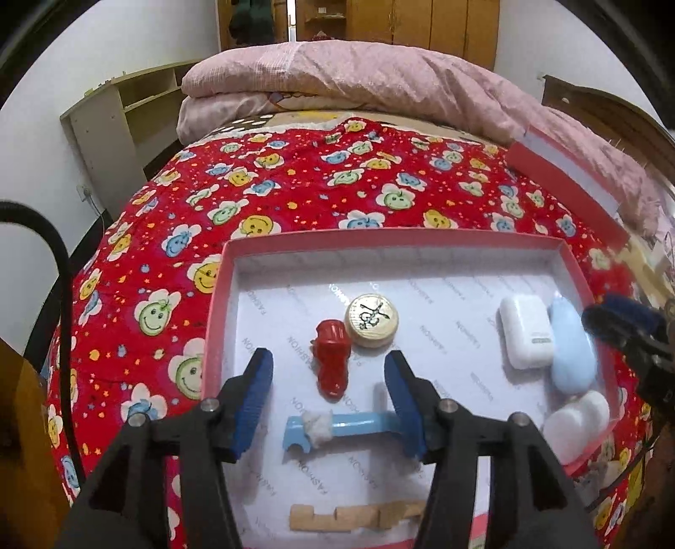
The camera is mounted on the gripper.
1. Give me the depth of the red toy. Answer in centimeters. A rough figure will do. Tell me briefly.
The scene depth at the red toy is 13 centimetres.
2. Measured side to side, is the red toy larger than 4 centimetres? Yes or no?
no
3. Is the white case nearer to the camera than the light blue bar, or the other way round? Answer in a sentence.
Between the light blue bar and the white case, the one more in the foreground is the light blue bar.
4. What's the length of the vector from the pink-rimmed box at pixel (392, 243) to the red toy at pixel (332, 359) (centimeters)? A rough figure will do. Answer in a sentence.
The straight-line distance between the pink-rimmed box and the red toy is 8 centimetres.
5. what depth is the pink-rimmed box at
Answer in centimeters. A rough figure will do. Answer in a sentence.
The picture puts the pink-rimmed box at a depth of 16 centimetres.
